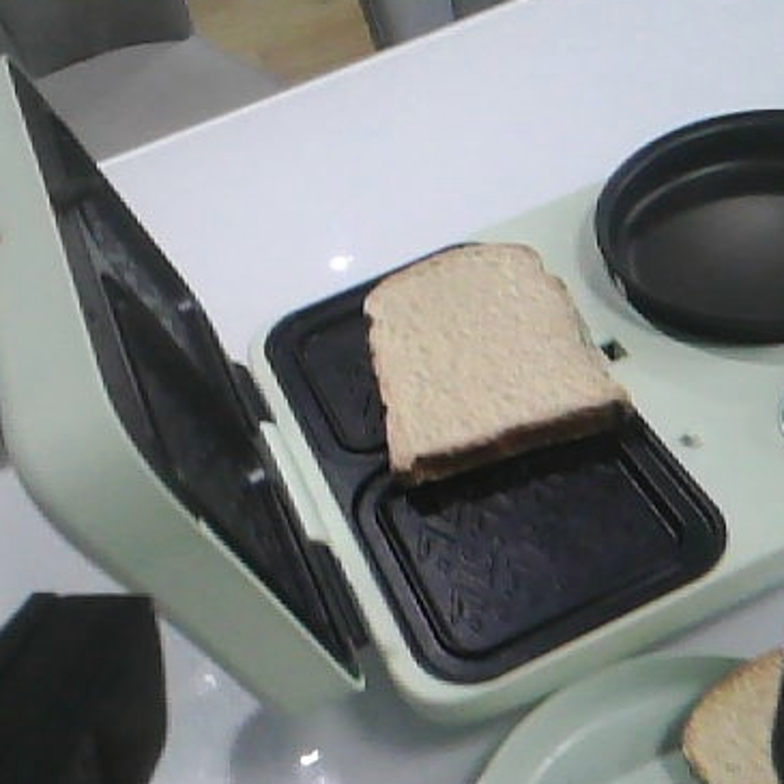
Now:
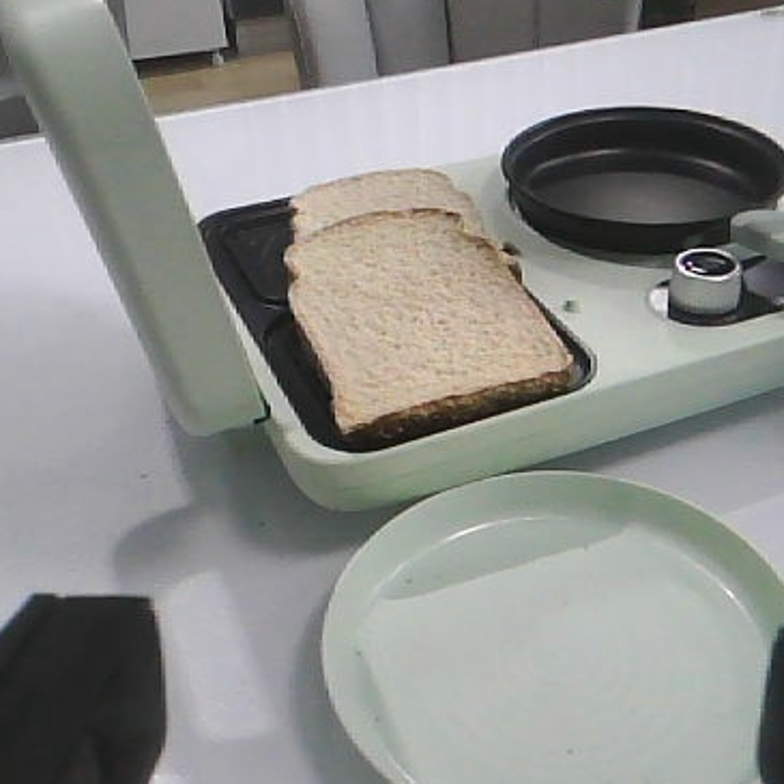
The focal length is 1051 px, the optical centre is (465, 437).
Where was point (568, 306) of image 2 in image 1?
[686, 439]
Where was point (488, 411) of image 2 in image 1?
[607, 612]
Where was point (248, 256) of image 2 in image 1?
[324, 380]
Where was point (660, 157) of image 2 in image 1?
[783, 170]
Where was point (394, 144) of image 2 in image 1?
[474, 132]
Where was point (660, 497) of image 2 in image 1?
out of view
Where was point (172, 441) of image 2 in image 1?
hidden
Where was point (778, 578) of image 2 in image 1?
out of view
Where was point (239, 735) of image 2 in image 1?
out of view
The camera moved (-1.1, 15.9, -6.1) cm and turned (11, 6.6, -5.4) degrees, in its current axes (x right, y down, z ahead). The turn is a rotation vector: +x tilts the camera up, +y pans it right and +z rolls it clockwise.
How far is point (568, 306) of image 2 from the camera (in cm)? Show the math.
In image 1: (686, 439)
Lens distortion: small
Without the rotation = (686, 439) rotated by (-11, -6.6, 5.4) degrees = (554, 657)
Shift in y = 657 − 306 = 351 px
Pixels from centre = 657 − 437 = 220 px
Depth = (focal length × move down − pixels from centre × move ahead) ÷ shift = (1051 × 15.9 − 220 × (-6.1)) ÷ 351 = (16710.9 − (-1342)) ÷ 351 = 18052.9 ÷ 351 = 51.4 cm
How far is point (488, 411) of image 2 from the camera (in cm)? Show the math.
In image 1: (607, 612)
Lens distortion: small
Without the rotation = (607, 612) rotated by (-11, -6.6, 5.4) degrees = (462, 834)
Shift in y = 834 − 411 = 423 px
Pixels from centre = 834 − 437 = 397 px
Depth = (focal length × move down − pixels from centre × move ahead) ÷ shift = (1051 × 15.9 − 397 × (-6.1)) ÷ 423 = (16710.9 − (-2421.7)) ÷ 423 = 19132.6 ÷ 423 = 45.2 cm
